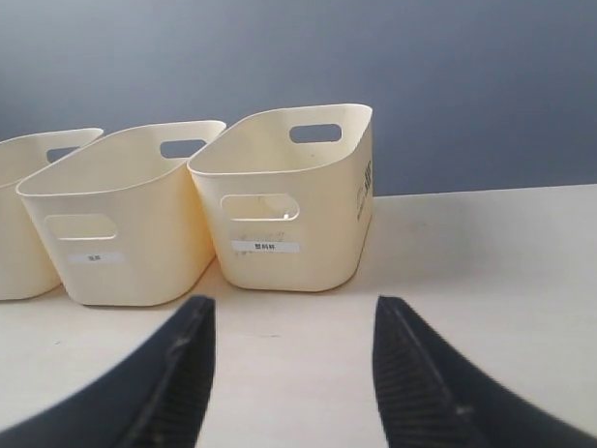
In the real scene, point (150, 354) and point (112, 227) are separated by 0.415 m, point to point.
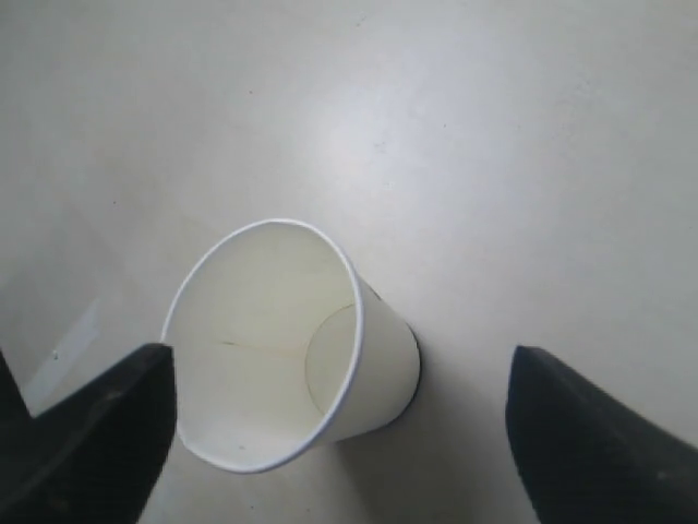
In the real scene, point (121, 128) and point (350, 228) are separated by 0.199 m, point to point.
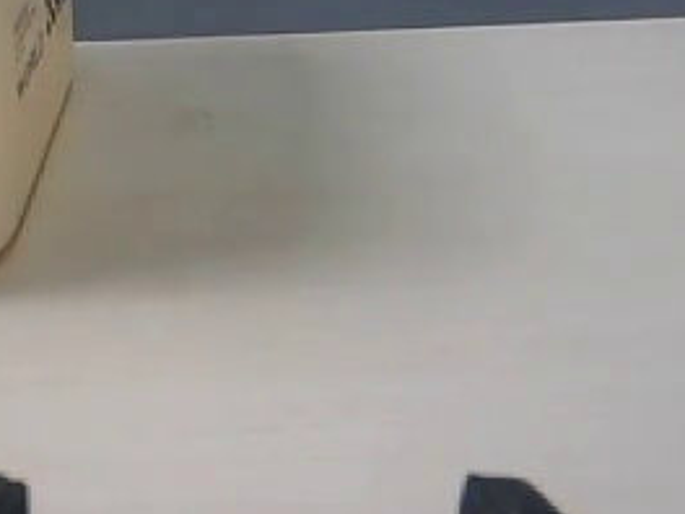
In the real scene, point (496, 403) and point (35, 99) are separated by 0.231 m, point to point.
